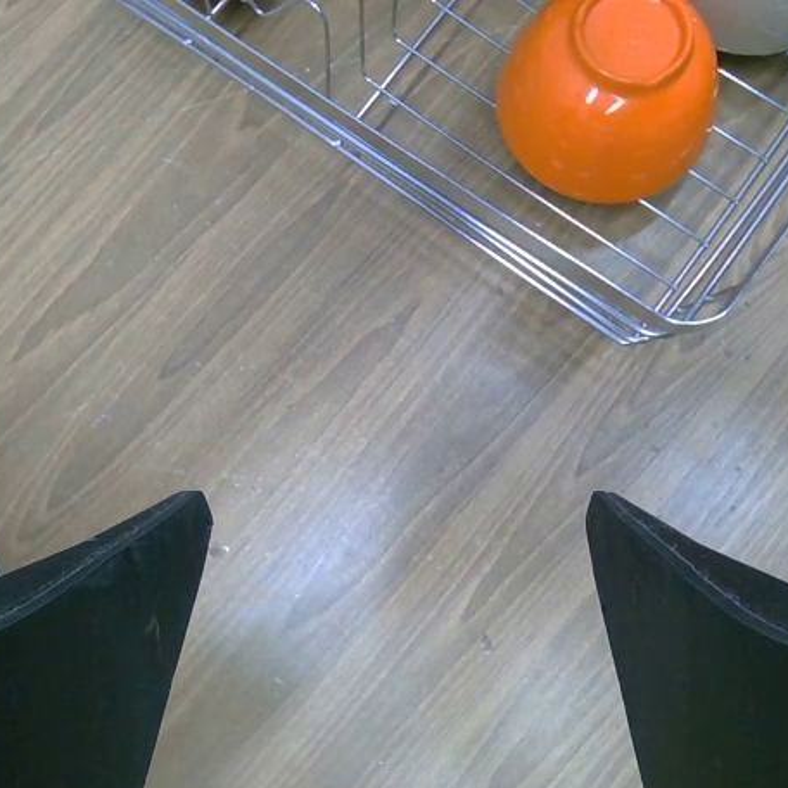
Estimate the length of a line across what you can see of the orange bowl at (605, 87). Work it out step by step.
Actual size ≈ 10.8 cm
Edges: (496, 101), (714, 101)
Apparent size = 714 - 496 = 218 px
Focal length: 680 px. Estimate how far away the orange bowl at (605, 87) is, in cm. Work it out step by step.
Distance from the camera = focal length * actual size / apparent size = 680 * 10.8 / 218 = 33.7 cm
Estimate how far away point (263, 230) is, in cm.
39.3
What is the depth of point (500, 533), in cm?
36.5
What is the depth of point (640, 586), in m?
0.115
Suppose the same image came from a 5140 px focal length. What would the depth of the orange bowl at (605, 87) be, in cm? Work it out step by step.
Distance from the camera = focal length * actual size / apparent size = 5140 * 10.8 / 218 = 254.6 cm
